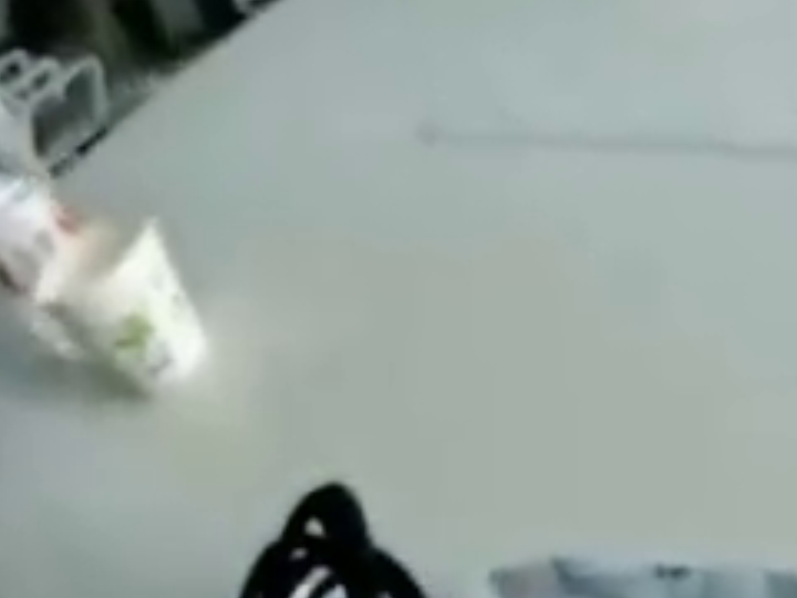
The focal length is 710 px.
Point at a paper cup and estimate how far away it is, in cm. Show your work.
Position in the image: (124, 307)
Edges: (74, 334), (177, 286)
Span in pixels = sqrt((177 - 74)**2 + (334 - 286)**2) = 114 px
Physical span ~ 5.9 cm
Distance = focal length * physical span / span in pixels = 710 * 5.9 / 114 = 36.7 cm
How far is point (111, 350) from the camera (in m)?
0.352
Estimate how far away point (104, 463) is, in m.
0.353
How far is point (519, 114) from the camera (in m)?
0.462
